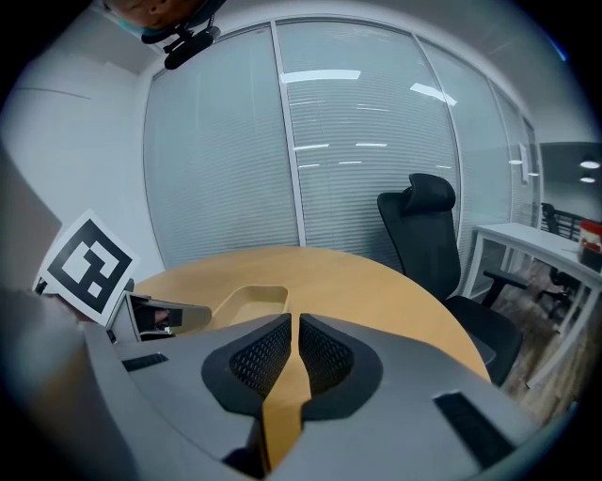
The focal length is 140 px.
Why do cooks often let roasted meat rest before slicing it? Resting helps the meat hold on to more of its juices when it is cut.
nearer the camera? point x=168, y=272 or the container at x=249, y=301 Of the two, point x=168, y=272 and the container at x=249, y=301, the one nearest the camera is the container at x=249, y=301.
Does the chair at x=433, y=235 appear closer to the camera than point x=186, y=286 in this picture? no
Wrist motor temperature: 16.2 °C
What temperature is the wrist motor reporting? 16.2 °C
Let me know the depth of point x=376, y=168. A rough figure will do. The z-distance from the camera to point x=376, y=168 is 60 cm.
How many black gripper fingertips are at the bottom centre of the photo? Two
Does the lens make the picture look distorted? Yes, it has a strong fisheye look, with curved lines and dark corners.
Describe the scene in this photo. A gripper is held over a rounded wooden-coloured table with a shallow tan tray on it. Behind the table are glass panels with blinds and black office seating. A white desk stands off to the right on a wood-look floor.
